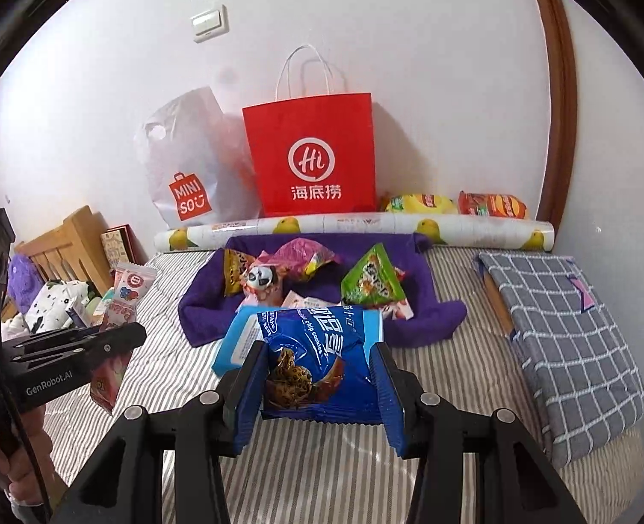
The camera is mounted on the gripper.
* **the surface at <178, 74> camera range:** 44.7 cm
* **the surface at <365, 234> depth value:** 44.5 cm
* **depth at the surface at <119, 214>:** 70.7 cm
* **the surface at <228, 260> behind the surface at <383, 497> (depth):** 22.5 cm
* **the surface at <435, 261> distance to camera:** 42.3 cm
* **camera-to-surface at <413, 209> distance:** 49.9 cm
